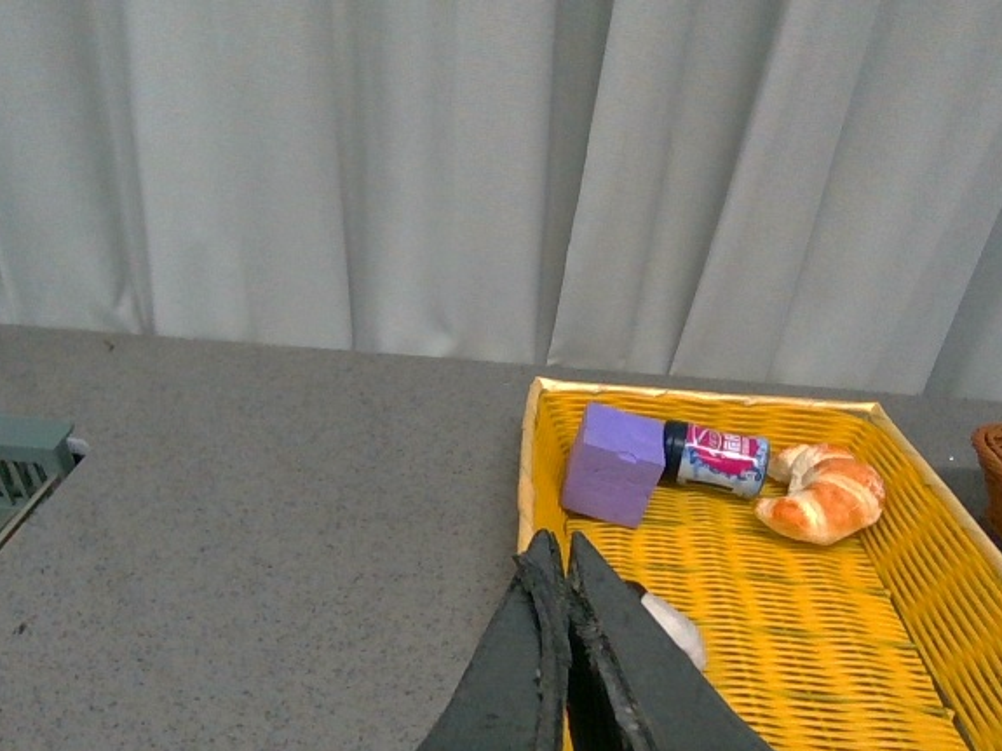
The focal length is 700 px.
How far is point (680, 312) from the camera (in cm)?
68.3
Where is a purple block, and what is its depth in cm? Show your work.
Position in the image: (616, 462)
Endpoints: (600, 517), (630, 413)
Size in pixels = √((630 - 600)² + (517 - 413)²) = 108 px
Physical size ≈ 7.9 cm
Depth = focal length · physical size / size in pixels = 700 · 7.9 / 108 = 51.2 cm
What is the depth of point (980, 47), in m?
0.540
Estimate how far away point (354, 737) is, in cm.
36.8
